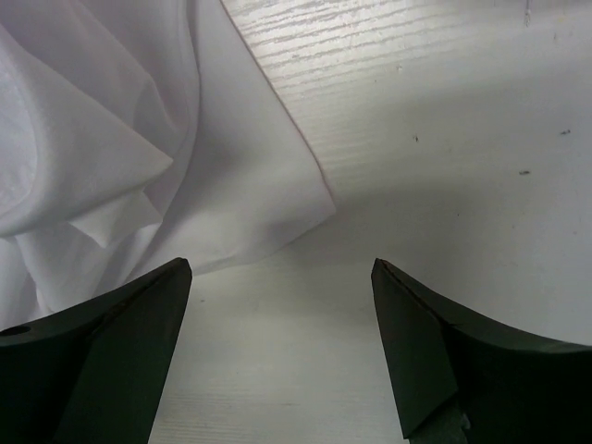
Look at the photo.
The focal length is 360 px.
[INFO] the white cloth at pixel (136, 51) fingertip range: 135 mm
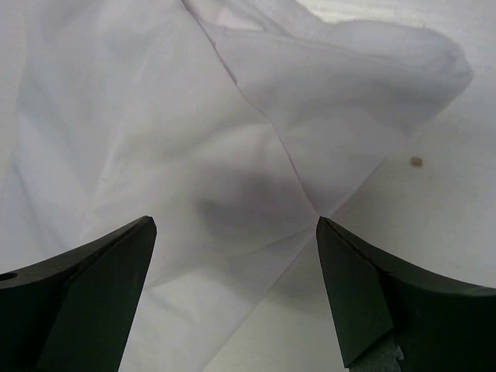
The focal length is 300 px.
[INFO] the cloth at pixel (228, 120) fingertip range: 65 mm
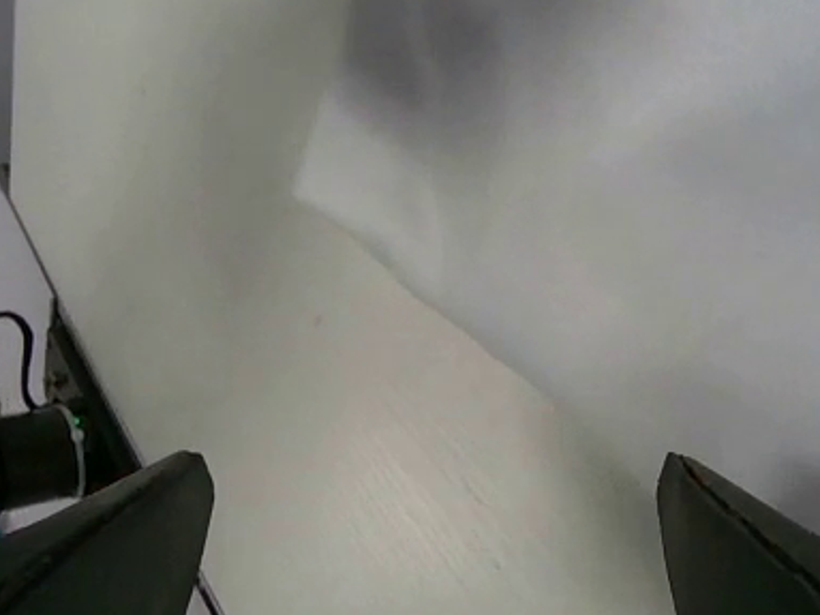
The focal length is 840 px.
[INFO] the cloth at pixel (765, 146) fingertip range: 99 mm
